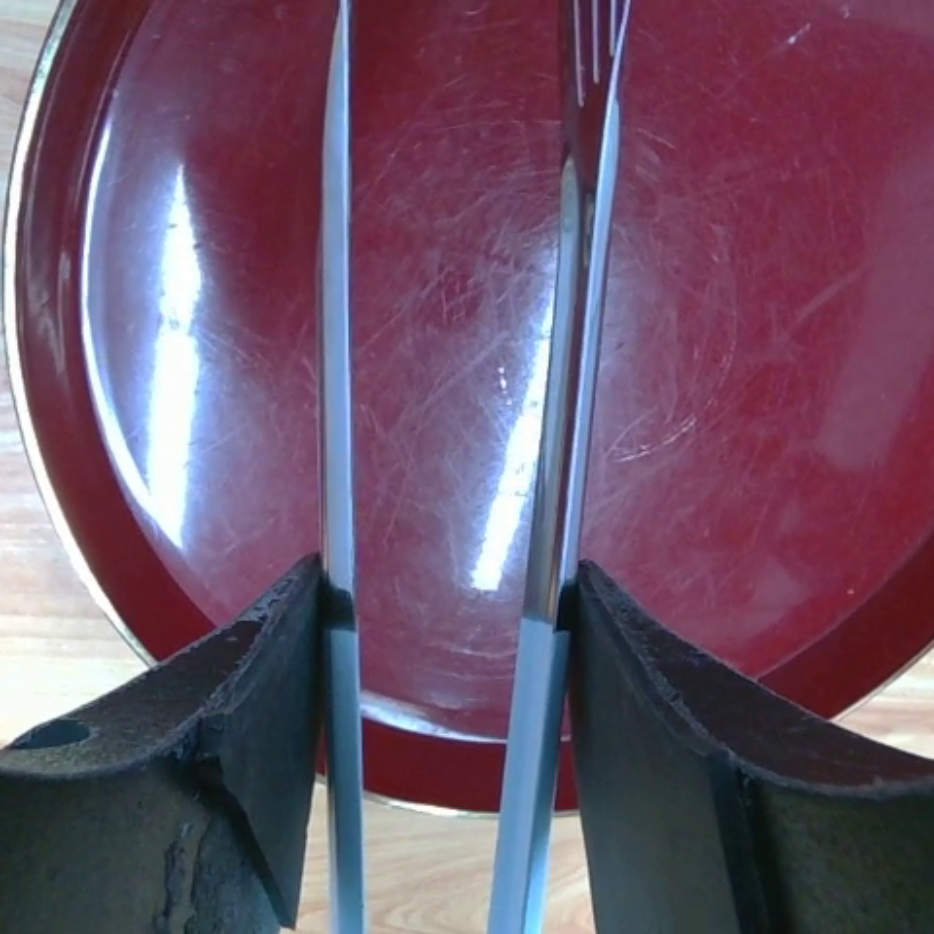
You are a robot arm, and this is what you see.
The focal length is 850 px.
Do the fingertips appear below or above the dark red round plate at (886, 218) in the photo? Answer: The fingertips appear below the dark red round plate at (886, 218) in the photo.
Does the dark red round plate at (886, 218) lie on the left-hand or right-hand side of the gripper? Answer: To reach the dark red round plate, the hand has to go right.
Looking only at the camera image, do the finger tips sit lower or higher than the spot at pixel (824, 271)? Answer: In the camera image, the finger tips appear lower than the spot at pixel (824, 271).
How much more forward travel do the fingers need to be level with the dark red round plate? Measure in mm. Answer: Along the tool axis, the dark red round plate sits beyond the tool tip by 125 mm.
